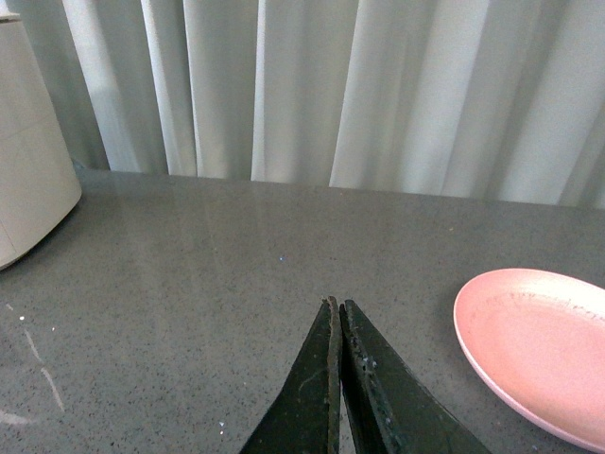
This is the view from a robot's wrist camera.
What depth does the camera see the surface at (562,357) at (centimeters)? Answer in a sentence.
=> The depth of the surface at (562,357) is 38.2 cm.
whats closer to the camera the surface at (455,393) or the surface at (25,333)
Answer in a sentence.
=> The surface at (455,393) and the surface at (25,333) differ in depth, and the closer of them is the surface at (455,393).
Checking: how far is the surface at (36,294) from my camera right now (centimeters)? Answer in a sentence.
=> Looking through the camera, the surface at (36,294) is about 46.6 cm away.
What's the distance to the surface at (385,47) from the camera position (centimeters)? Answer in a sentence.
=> The camera is separated from the surface at (385,47) by 57.9 cm.
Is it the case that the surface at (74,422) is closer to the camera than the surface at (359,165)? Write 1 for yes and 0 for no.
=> 1
